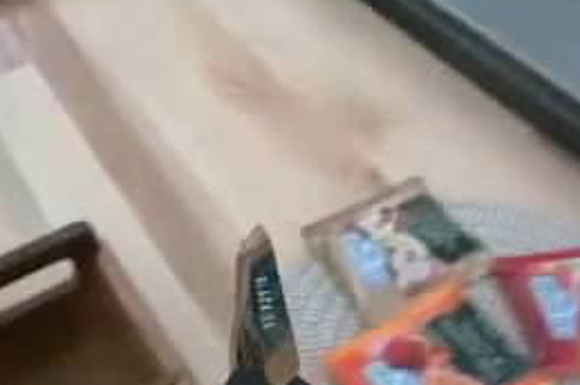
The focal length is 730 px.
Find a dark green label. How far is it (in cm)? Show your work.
Location: (489, 359)
Opposite edges: (444, 317), (509, 381)
Size in the image = √((509 - 444)² + (381 - 317)²) = 91 px
True size ≈ 3.9 cm
Depth = focal length · true size / size in the image = 730 · 3.9 / 91 = 31.3 cm
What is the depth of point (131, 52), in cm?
50.5
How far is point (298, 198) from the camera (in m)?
0.403
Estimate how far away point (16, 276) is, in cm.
31.0
